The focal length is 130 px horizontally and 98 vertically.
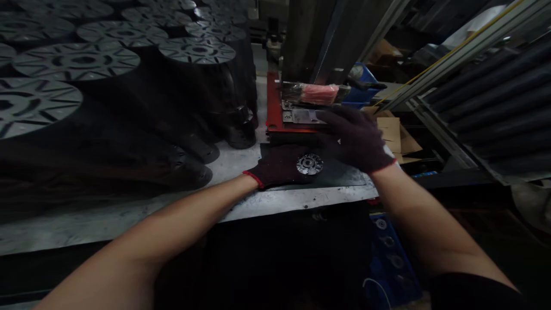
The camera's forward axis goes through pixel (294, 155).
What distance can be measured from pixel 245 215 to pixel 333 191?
0.691ft

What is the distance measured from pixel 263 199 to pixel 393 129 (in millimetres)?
697

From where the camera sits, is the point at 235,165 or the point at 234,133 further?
the point at 235,165

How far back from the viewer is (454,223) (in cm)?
21.0

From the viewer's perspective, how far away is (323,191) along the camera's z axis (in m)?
0.328

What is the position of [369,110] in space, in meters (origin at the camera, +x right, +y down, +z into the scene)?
(0.406, -0.322, 0.729)

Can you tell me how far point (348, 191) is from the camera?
0.342 meters

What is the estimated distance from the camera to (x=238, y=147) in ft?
1.137

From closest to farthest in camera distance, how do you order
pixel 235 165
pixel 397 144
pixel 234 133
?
pixel 234 133 → pixel 235 165 → pixel 397 144

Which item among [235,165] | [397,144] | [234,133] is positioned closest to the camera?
[234,133]

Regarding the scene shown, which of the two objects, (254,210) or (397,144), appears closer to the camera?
(254,210)

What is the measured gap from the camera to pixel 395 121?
25.66 inches

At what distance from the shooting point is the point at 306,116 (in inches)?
10.92

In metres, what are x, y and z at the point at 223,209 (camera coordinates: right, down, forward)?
(-0.128, 0.128, 0.244)

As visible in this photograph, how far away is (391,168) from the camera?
0.226 metres

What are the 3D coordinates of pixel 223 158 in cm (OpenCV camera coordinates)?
(-17.6, 0.9, 33.4)

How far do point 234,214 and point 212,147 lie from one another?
0.651 ft

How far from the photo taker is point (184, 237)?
0.212 m

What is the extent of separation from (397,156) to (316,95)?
1.754 ft

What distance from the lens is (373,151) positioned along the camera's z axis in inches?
8.56

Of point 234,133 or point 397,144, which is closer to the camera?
point 234,133

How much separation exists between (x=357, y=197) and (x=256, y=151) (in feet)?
0.993

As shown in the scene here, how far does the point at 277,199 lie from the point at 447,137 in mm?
803
